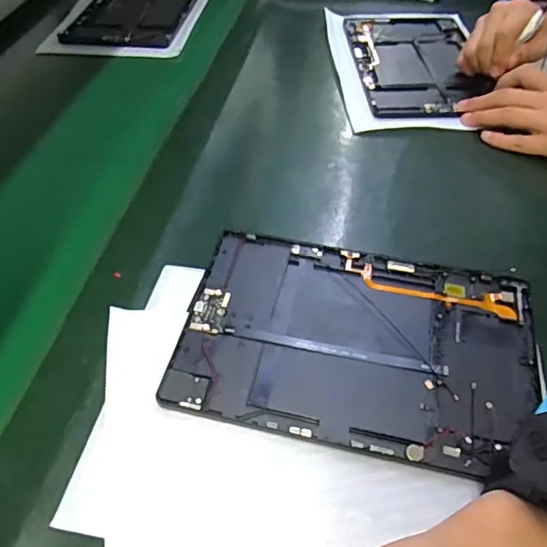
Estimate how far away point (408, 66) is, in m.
0.630
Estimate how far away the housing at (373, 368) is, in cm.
35.1
